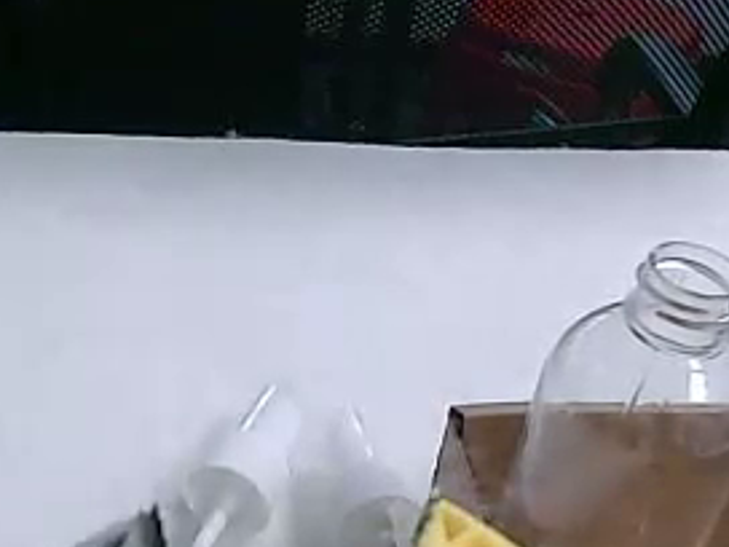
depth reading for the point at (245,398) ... 37.6 cm
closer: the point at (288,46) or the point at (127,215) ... The point at (127,215)
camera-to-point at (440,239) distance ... 46.8 cm
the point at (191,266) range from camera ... 43.1 cm
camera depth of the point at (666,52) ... 70.1 cm
